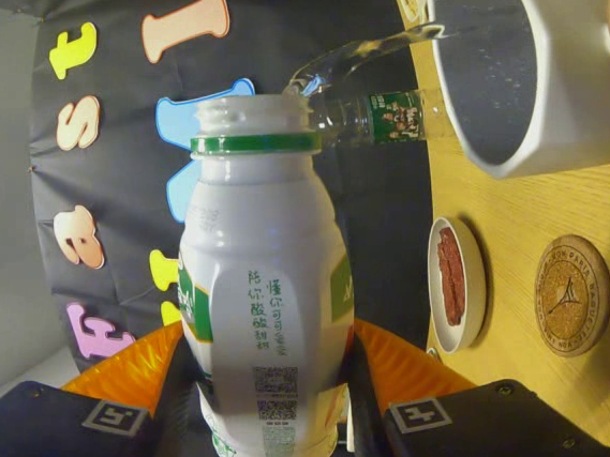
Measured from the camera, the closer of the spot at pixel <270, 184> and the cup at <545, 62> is the cup at <545, 62>.
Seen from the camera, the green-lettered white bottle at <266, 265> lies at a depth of 90 mm.
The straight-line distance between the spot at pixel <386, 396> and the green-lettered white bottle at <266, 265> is 55 mm.
